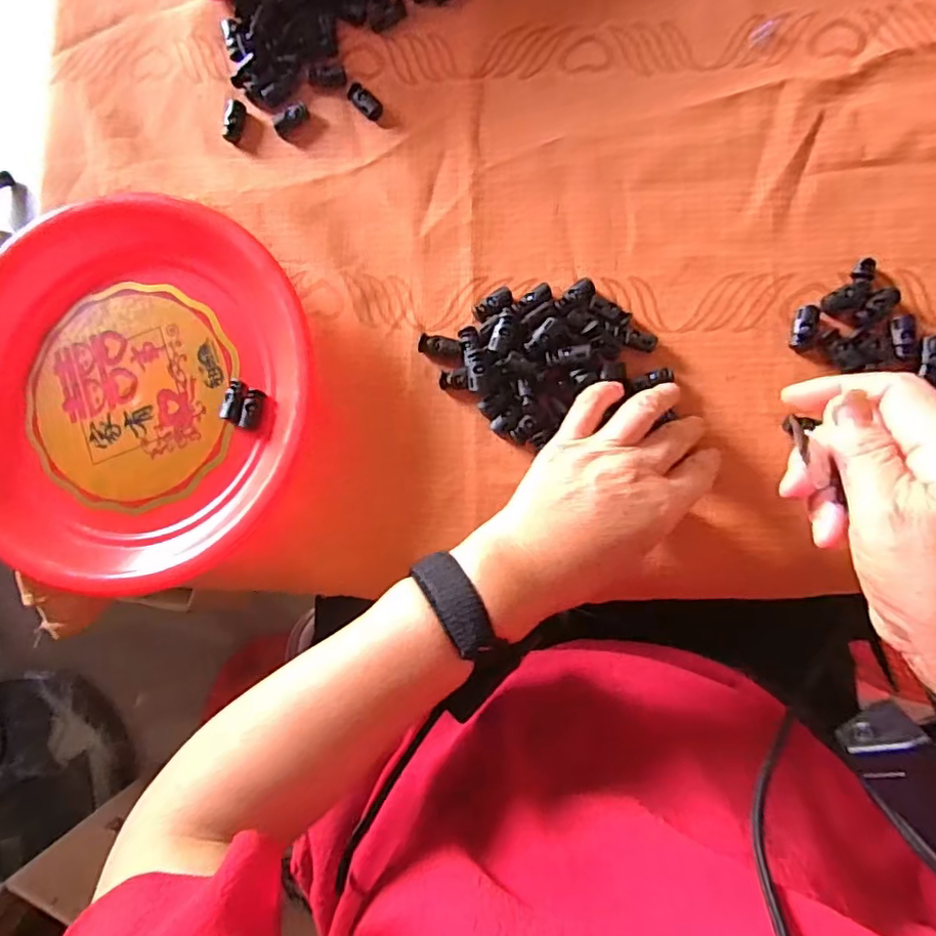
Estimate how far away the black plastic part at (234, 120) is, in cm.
43.4
